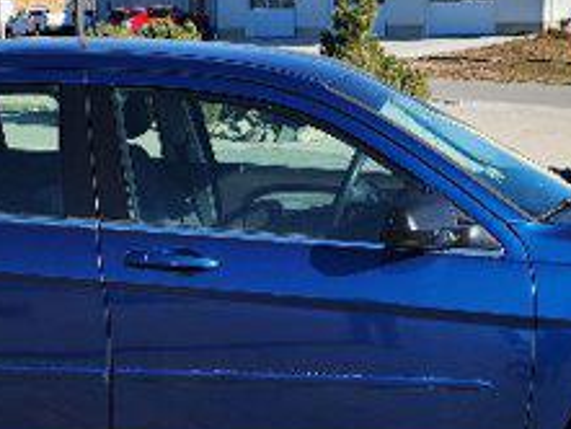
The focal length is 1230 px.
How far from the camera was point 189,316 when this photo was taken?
11.0 feet

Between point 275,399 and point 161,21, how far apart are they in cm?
1303

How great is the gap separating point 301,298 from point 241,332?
0.61 feet

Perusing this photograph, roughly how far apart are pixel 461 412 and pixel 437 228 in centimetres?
52

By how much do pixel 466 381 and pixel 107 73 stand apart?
1365 millimetres

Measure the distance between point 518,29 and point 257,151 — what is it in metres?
37.9

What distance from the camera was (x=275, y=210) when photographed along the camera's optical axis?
355 centimetres

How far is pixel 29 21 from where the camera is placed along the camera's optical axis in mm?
52887

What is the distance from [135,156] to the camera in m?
3.54

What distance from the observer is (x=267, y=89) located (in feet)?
11.8

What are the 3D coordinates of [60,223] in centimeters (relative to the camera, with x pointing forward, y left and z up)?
(346, 64, -3)

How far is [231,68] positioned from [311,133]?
1.05 ft

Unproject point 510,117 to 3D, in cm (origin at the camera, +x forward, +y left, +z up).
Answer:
(1937, -348, 150)

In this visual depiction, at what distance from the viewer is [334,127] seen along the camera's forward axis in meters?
3.55

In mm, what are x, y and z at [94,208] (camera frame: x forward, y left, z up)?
(3477, 544, 18)

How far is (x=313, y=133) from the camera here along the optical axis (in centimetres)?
358

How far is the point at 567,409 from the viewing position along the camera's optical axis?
11.2 ft

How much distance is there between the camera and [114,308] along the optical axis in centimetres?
338
